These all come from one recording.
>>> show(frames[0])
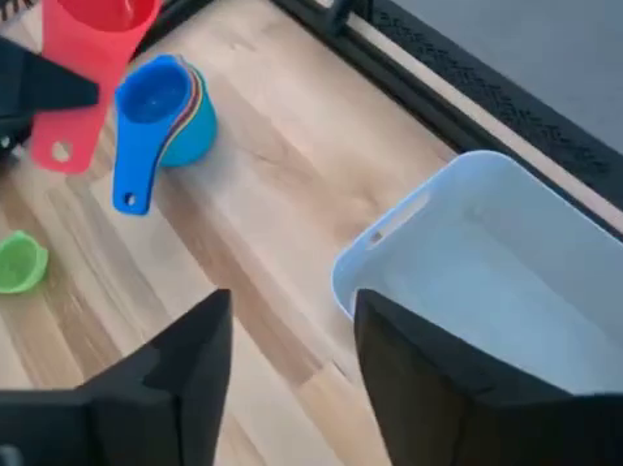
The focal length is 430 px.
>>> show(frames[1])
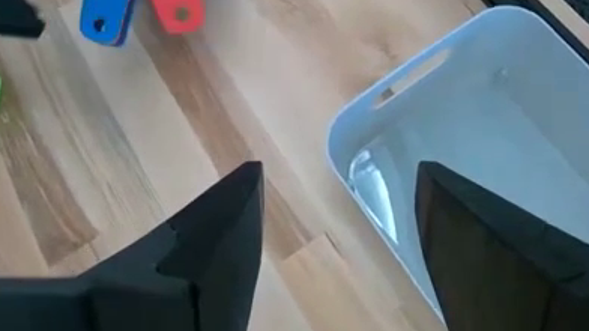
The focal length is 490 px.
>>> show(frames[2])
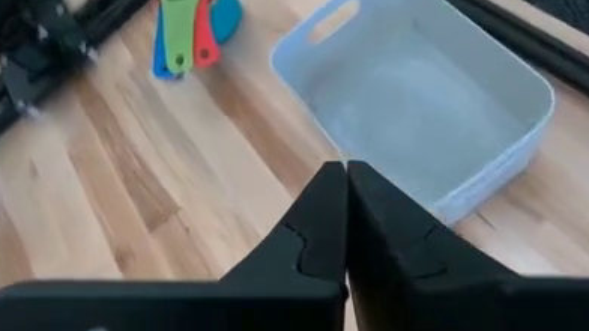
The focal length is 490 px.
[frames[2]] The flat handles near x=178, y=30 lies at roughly 20 inches from the camera.
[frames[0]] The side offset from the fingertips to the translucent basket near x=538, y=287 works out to 8 inches to the right.
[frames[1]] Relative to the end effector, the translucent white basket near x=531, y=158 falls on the right.
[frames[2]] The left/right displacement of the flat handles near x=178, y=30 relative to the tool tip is 5 inches to the left.
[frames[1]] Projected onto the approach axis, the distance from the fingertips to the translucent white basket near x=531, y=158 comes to 7 inches.
